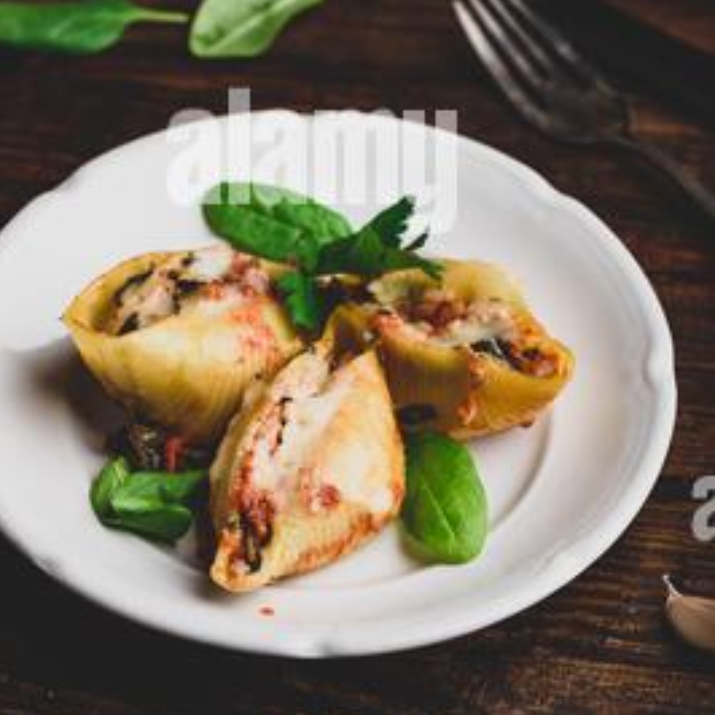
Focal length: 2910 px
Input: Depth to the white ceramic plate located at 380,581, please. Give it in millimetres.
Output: 802 mm
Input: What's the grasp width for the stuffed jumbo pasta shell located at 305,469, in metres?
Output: 0.051 m
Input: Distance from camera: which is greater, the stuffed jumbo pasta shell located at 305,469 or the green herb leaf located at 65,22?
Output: The green herb leaf
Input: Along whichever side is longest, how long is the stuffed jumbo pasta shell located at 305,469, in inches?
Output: 2.9 in
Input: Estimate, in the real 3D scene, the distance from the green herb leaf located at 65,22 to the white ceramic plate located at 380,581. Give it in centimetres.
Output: 27.4 cm
